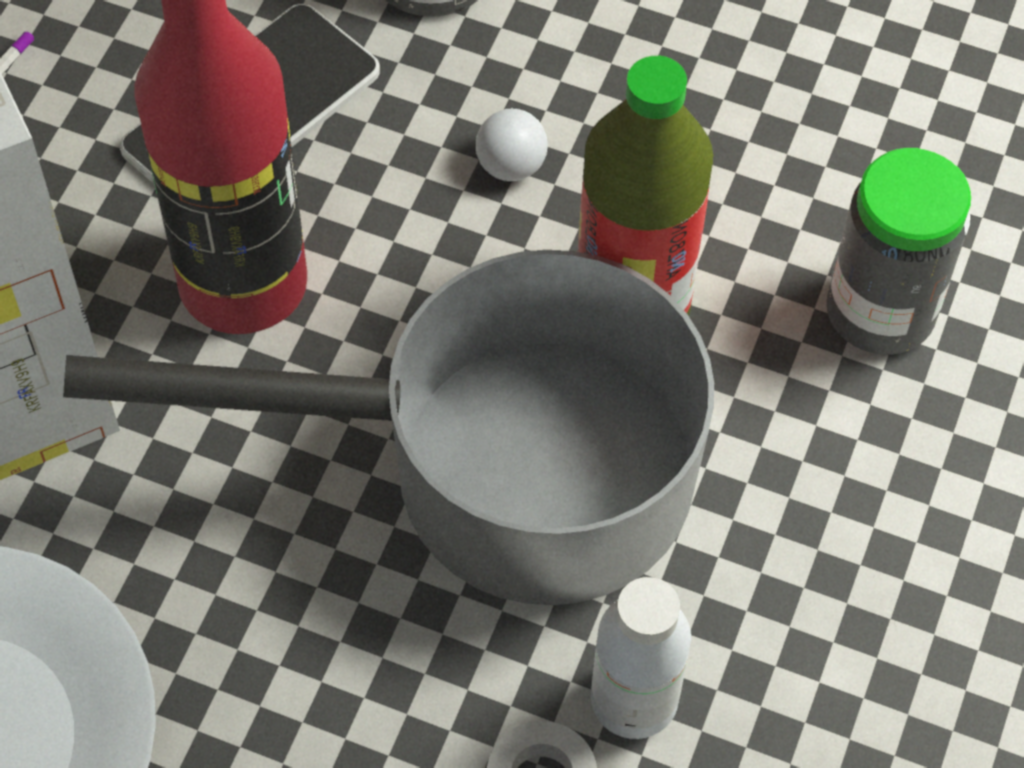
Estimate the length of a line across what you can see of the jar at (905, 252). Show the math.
Real size: about 6.3 cm
Edges: (843, 232), (953, 269)
Size in the image = sqrt((953 - 843)^2 + (269 - 232)^2) = 116 px
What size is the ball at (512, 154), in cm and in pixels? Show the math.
Real size: about 4.2 cm
Edges: (512, 109), (512, 180)
Size in the image = 180 - 109 = 71 px
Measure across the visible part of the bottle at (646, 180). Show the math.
Real size: about 6.6 cm
Edges: (583, 171), (708, 190)
Size in the image = sqrt((708 - 583)^2 + (190 - 171)^2) = 126 px
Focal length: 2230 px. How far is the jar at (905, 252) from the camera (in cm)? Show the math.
Distance from the camera = focal length * real size / size in the image = 2230 * 6.3 / 116 = 121.1 cm
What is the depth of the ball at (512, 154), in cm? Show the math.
Distance from the camera = focal length * real size / size in the image = 2230 * 4.2 / 71 = 131.9 cm
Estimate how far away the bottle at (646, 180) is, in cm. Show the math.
Distance from the camera = focal length * real size / size in the image = 2230 * 6.6 / 126 = 116.8 cm
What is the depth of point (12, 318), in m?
1.12
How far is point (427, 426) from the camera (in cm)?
125.8
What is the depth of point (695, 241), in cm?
121.3
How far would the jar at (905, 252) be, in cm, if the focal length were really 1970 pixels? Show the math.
Distance from the camera = focal length * real size / size in the image = 1970 * 6.3 / 116 = 107.0 cm
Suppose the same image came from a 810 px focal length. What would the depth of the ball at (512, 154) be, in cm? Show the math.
Distance from the camera = focal length * real size / size in the image = 810 * 4.2 / 71 = 47.9 cm
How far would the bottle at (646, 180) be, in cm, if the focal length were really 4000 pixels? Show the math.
Distance from the camera = focal length * real size / size in the image = 4000 * 6.6 / 126 = 209.5 cm
